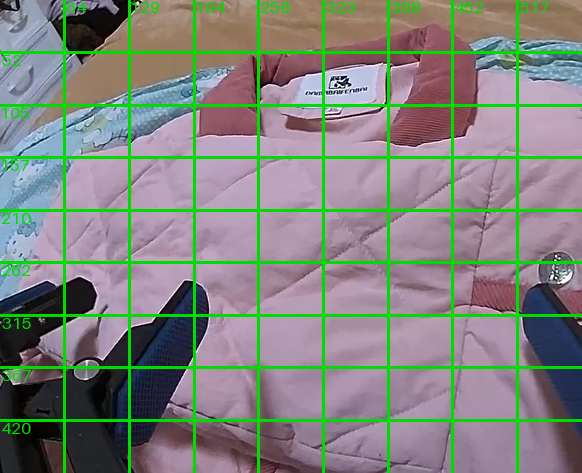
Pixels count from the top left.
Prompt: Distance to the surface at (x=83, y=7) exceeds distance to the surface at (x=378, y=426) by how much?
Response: 121.9 centimeters

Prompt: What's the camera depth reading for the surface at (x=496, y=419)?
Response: 10.5 centimeters

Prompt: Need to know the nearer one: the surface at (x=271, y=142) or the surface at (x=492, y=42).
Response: the surface at (x=271, y=142)

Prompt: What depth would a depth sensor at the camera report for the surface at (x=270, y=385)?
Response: 14.2 centimeters

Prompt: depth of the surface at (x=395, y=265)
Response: 15.3 centimeters

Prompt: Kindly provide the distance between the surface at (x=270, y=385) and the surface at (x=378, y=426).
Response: 4.2 centimeters

